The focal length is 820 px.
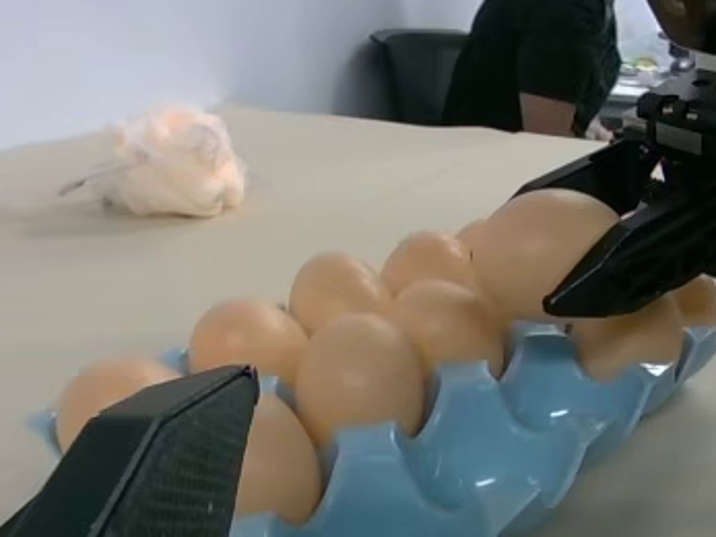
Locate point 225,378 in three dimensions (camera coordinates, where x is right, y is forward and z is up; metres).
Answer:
(-0.016, 0.098, -0.013)

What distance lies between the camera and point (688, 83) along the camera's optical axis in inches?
10.63

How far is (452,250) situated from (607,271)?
0.074 meters

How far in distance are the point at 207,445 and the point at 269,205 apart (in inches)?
20.54

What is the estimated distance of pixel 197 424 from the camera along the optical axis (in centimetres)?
8.5

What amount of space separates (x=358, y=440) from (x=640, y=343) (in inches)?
3.88

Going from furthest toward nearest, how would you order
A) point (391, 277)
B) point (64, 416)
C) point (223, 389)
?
1. point (391, 277)
2. point (64, 416)
3. point (223, 389)

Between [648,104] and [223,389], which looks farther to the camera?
[648,104]

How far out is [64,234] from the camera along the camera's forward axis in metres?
0.538

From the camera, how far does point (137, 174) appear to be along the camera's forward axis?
0.563 m

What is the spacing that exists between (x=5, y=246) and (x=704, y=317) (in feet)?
1.337

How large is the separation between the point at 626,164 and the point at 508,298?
0.233ft

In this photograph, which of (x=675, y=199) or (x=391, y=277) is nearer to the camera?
(x=675, y=199)

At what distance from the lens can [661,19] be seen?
25.8cm

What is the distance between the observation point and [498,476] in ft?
0.707

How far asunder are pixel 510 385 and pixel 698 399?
102 millimetres

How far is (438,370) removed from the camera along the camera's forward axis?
0.237 m

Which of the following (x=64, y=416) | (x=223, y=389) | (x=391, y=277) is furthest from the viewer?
(x=391, y=277)

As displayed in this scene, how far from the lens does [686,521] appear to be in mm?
225

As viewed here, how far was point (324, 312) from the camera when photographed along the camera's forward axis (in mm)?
263

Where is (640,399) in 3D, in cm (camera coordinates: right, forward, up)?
(8.4, 23.4, -3.9)

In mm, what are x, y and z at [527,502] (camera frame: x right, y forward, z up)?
(42, 197, -59)
